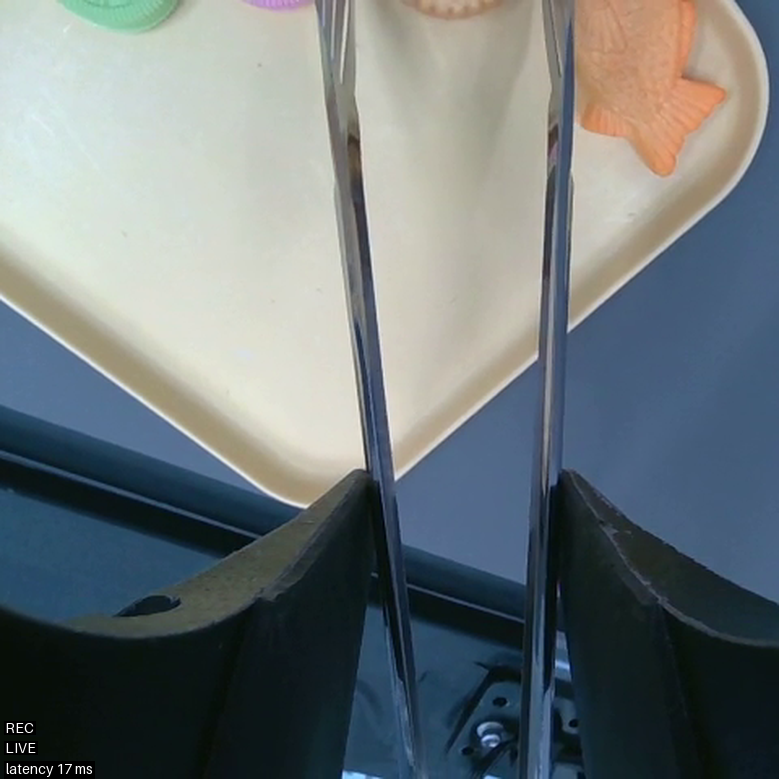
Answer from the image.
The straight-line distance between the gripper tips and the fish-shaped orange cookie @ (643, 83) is 120 millimeters.
